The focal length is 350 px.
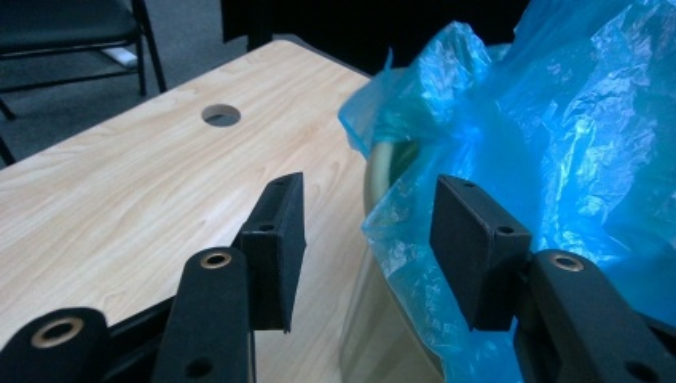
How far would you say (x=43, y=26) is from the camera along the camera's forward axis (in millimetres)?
813

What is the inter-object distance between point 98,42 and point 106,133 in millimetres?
651

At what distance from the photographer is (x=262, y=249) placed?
0.244 feet

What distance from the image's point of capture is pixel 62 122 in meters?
1.20

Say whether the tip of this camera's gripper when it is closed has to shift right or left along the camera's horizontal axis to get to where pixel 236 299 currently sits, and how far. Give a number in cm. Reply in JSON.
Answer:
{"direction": "left", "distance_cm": 2.7}

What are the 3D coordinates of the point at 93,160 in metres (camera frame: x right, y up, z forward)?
(-0.263, 0.034, 0.369)

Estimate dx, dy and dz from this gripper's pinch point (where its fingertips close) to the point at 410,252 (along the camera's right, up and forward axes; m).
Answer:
(0.017, -0.015, 0.012)

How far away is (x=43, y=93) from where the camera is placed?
1.27m

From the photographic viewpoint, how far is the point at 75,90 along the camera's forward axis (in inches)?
51.60

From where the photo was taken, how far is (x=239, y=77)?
525 millimetres

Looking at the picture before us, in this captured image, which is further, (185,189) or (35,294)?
(185,189)

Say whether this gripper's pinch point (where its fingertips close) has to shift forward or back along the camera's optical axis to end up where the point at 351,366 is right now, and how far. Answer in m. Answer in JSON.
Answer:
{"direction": "forward", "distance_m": 0.137}

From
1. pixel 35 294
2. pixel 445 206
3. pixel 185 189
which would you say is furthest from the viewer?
pixel 185 189

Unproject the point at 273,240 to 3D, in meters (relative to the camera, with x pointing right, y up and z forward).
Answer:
(-0.014, -0.010, 0.074)

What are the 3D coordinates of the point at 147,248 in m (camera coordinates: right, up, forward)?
(-0.174, -0.051, 0.314)

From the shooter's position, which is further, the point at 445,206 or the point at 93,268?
the point at 93,268

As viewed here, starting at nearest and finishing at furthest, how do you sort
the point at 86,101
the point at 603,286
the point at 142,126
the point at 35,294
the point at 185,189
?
the point at 603,286 → the point at 35,294 → the point at 185,189 → the point at 142,126 → the point at 86,101

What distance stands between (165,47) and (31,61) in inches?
19.98

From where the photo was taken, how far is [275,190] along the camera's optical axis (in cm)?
9.6

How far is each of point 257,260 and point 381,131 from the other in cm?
10.3

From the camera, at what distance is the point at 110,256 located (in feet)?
0.99

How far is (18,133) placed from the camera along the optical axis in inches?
44.40

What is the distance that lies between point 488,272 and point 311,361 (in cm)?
24.0

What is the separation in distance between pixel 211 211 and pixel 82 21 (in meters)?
0.84

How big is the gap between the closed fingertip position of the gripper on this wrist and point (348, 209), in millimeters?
278

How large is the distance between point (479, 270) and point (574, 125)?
116 mm
